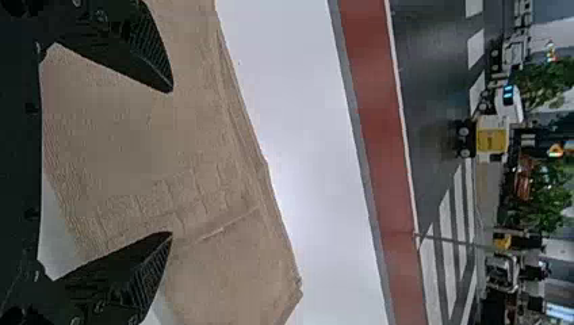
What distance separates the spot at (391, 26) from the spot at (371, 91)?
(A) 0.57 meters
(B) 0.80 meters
B

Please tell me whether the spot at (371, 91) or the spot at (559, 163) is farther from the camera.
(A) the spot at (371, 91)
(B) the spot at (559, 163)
B

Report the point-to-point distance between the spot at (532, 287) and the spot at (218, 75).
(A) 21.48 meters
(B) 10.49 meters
B

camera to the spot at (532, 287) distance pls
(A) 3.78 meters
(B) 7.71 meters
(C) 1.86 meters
B

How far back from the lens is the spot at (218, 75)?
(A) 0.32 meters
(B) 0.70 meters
A

